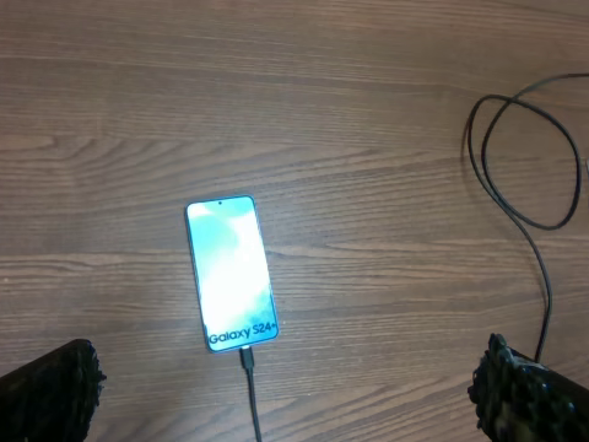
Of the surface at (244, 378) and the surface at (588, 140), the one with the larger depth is the surface at (588, 140).
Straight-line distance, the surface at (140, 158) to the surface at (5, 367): 234mm.
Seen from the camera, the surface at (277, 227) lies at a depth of 454mm.
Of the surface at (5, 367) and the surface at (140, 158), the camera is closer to the surface at (5, 367).
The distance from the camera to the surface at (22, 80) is 414mm.
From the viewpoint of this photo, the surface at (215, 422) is 396mm away.
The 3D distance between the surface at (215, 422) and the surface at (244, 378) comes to 50mm.
